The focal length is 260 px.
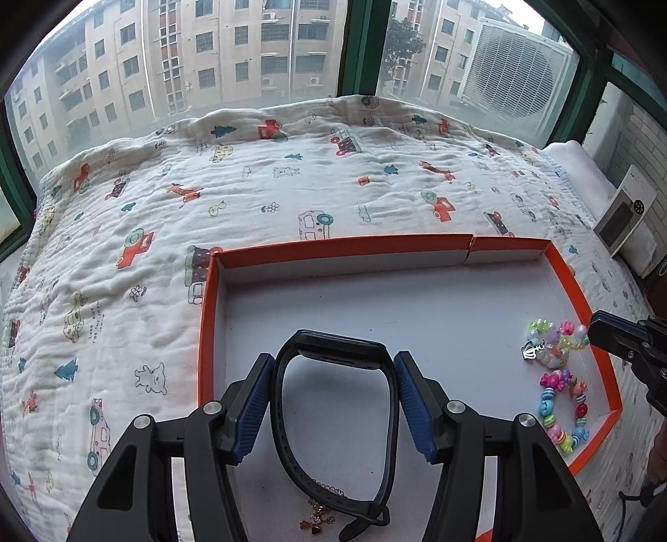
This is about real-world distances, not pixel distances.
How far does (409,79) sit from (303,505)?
504mm

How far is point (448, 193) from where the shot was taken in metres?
0.246

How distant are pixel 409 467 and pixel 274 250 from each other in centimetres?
14.6

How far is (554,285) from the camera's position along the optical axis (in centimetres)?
18.8

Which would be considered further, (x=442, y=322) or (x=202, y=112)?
(x=202, y=112)

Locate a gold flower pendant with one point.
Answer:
[316,521]

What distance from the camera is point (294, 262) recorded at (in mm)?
157

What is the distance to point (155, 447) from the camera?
0.180 feet

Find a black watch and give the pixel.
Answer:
[389, 417]

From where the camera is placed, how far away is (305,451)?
0.112 meters

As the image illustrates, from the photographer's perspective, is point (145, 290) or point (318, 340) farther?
point (145, 290)

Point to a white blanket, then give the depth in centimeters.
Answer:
(258, 175), 22.9 centimeters

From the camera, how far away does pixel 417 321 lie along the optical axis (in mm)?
160

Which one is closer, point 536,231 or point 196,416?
point 196,416

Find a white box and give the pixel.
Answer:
[625, 217]

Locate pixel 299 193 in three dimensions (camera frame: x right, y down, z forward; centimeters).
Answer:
(-3.1, -8.7, 21.8)

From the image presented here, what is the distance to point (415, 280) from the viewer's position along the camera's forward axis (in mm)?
178

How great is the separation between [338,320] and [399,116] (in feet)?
1.039

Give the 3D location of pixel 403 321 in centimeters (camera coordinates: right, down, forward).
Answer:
(4.4, 2.0, 15.9)

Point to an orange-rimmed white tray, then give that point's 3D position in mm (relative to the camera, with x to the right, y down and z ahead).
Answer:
(333, 247), at (0, -26, 157)

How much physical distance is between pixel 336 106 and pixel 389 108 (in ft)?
0.258

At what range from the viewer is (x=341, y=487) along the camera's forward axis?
10.2 centimetres
